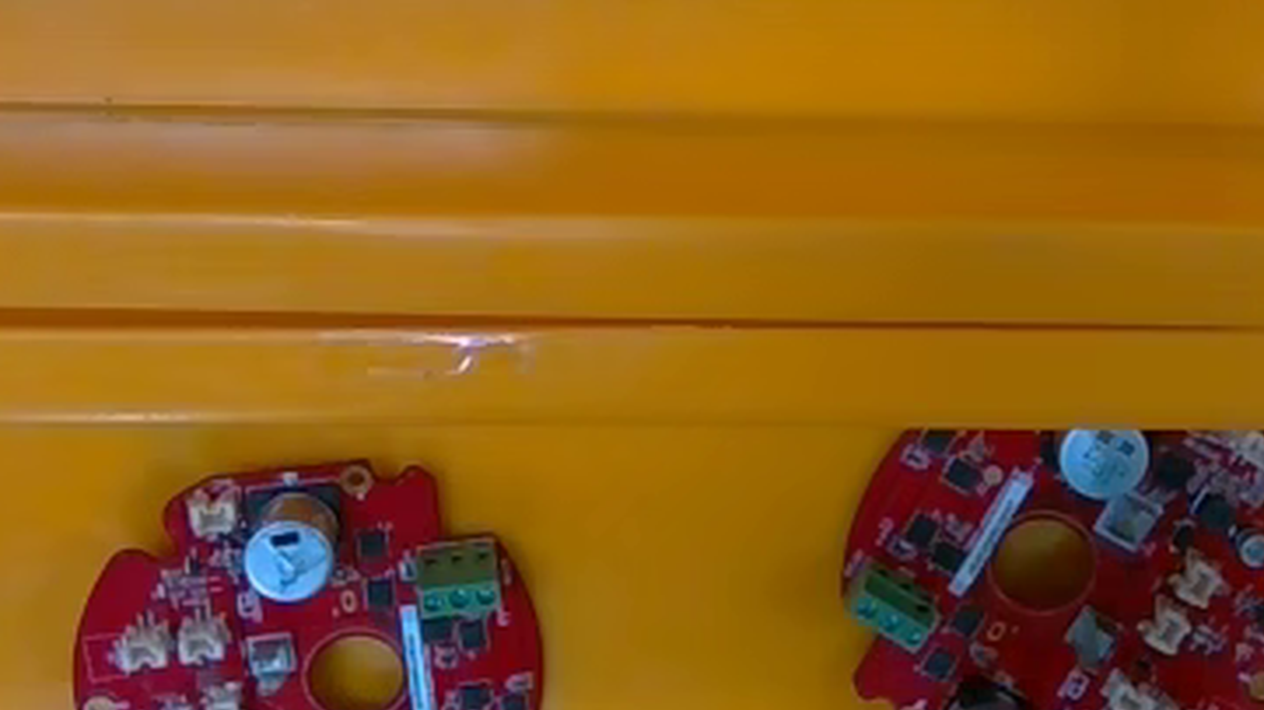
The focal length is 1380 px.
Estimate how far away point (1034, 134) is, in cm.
24.9
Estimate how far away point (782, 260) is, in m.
0.198
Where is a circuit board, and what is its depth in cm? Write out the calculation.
Location: (232, 676)
Edges: (75, 696), (541, 647)
Apparent span = sqrt((541 - 75)^2 + (696 - 647)^2) = 469 px
Actual span: about 9.4 cm
Distance from the camera = focal length * actual span / apparent span = 1380 * 9.4 / 469 = 27.7 cm
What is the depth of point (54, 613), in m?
0.283
